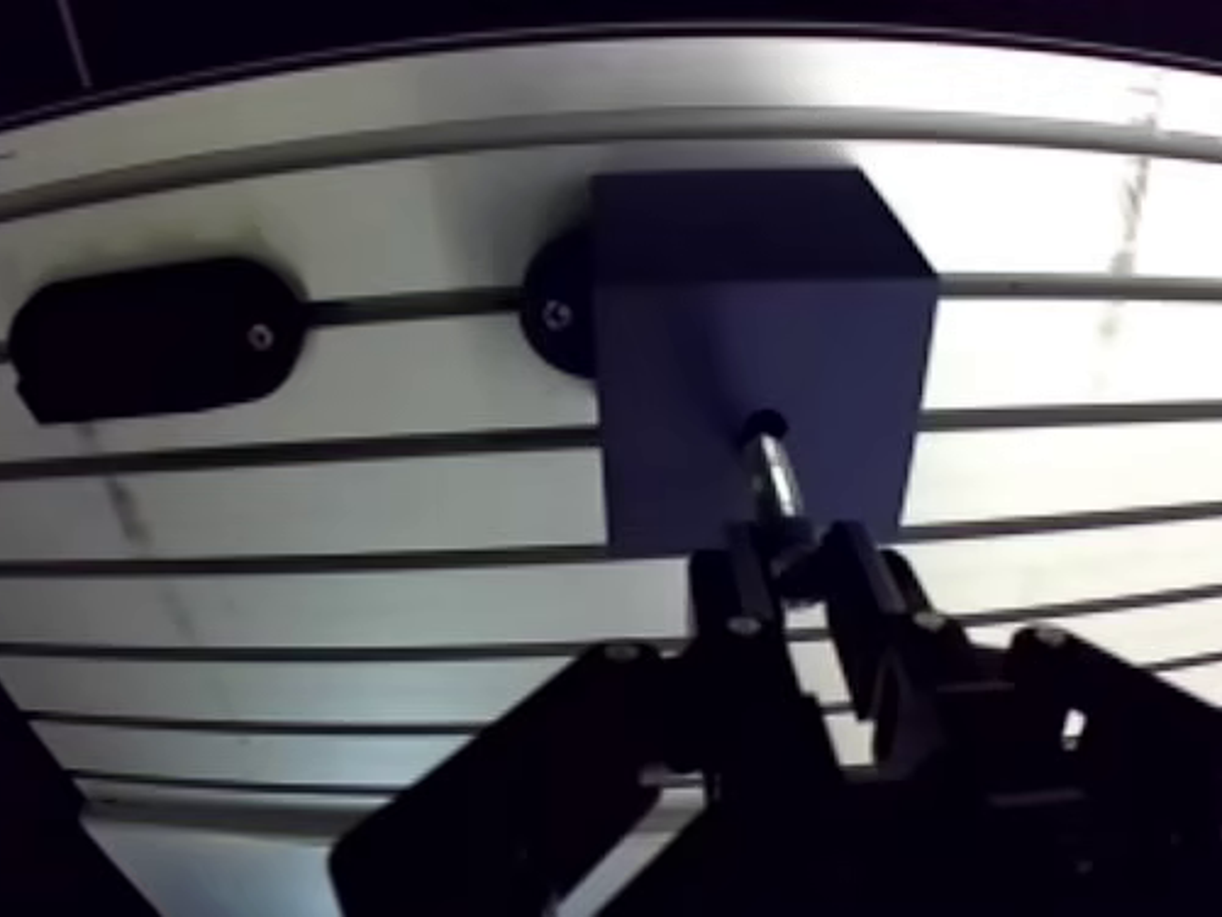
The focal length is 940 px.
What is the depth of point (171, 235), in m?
0.247
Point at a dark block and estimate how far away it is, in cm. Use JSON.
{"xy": [762, 271], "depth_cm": 19.3}
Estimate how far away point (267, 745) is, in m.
0.396
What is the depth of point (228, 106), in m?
0.224
